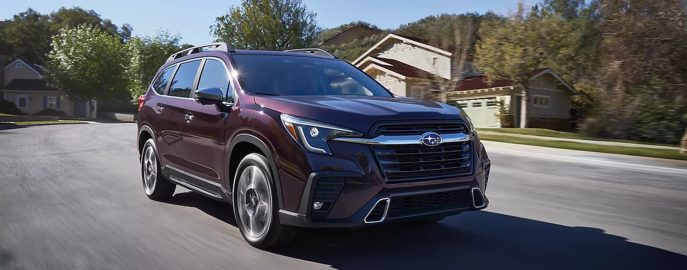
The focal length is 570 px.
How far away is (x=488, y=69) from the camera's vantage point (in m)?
31.2

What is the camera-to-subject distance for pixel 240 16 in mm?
51938

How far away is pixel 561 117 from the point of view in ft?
124

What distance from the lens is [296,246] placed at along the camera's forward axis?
4621mm

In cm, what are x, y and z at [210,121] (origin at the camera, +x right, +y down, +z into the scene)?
(-121, -12, 516)

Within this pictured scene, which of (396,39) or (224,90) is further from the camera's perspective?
(396,39)

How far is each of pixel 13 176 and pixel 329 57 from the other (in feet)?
19.3

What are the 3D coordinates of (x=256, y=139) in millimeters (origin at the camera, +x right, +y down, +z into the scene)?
(-665, 32, 4355)

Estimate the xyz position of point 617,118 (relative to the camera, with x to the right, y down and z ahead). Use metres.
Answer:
(11.55, -0.71, 23.95)

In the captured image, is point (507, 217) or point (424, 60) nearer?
point (507, 217)

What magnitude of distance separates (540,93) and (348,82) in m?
32.7

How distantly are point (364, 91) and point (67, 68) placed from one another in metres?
54.8

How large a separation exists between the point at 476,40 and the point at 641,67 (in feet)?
35.3

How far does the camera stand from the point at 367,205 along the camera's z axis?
396 cm

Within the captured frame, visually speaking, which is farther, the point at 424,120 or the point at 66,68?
the point at 66,68

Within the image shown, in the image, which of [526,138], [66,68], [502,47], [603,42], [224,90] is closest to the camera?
[224,90]

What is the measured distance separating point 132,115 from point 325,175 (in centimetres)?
5238

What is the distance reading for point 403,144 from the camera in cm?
407

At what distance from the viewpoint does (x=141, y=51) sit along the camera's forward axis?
6203cm

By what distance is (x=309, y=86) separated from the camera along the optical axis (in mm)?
5398

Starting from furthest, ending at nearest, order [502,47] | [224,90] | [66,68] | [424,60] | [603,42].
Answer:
[66,68] → [424,60] → [502,47] → [603,42] → [224,90]

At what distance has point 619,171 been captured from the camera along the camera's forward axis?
37.1ft

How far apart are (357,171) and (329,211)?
36 cm
